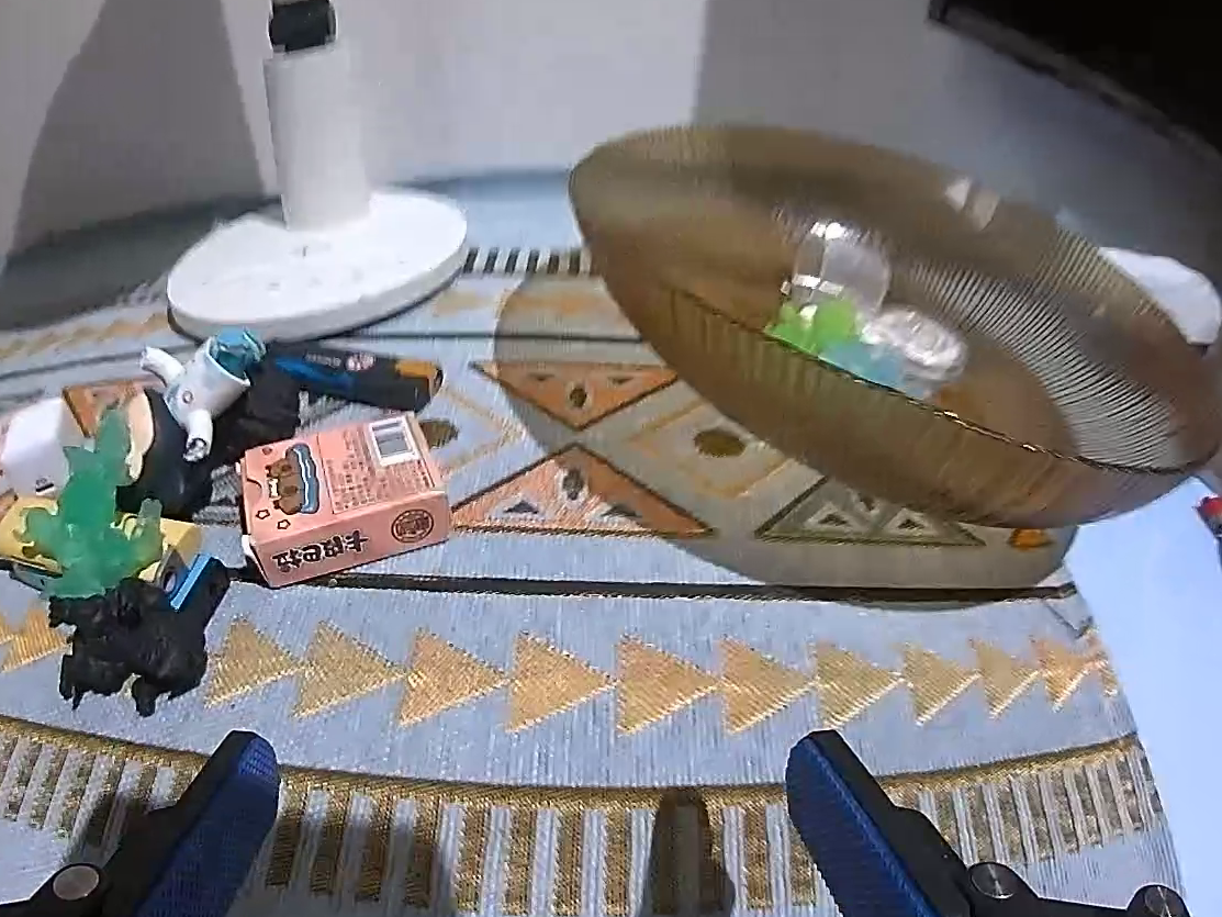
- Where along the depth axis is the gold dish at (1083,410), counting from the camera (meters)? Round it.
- From the viewpoint of this photo, the gold dish at (1083,410) is 0.23 meters away.
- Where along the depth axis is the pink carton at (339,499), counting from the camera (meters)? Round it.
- From the viewpoint of this photo, the pink carton at (339,499) is 0.18 meters away.
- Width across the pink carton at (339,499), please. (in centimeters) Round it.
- Side to side, the width of the pink carton at (339,499) is about 6 centimeters.
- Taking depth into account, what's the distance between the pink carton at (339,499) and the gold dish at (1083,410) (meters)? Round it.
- A string stretched from the pink carton at (339,499) to the gold dish at (1083,410) would measure 0.31 meters.
